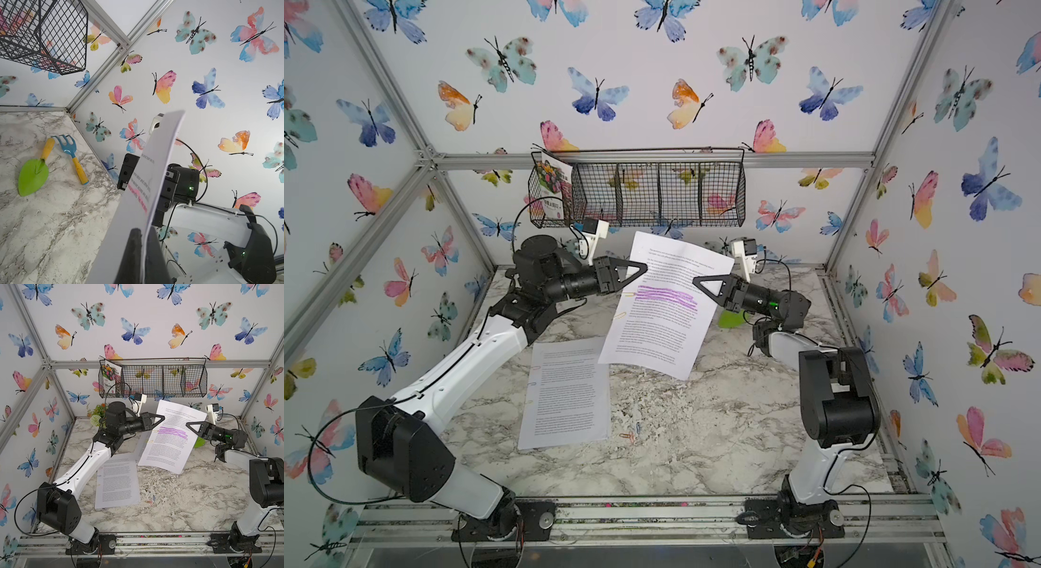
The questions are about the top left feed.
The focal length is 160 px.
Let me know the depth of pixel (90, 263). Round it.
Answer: ~45 cm
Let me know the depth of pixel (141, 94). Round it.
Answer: ~71 cm
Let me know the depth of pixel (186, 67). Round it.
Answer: ~64 cm
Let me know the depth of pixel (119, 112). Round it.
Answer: ~75 cm
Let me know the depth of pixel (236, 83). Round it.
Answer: ~60 cm
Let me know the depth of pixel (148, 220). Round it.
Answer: ~9 cm
